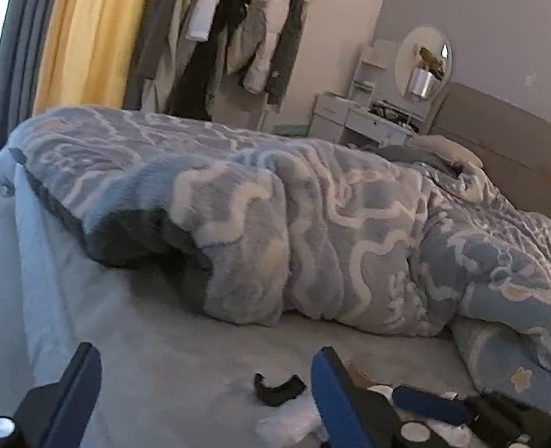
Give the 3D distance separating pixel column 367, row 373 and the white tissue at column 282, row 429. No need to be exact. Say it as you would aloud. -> nineteen centimetres
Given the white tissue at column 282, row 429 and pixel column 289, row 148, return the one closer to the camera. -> the white tissue at column 282, row 429
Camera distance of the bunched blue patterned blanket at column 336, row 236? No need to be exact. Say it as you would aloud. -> forty-eight centimetres
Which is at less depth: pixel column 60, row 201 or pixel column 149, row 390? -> pixel column 149, row 390
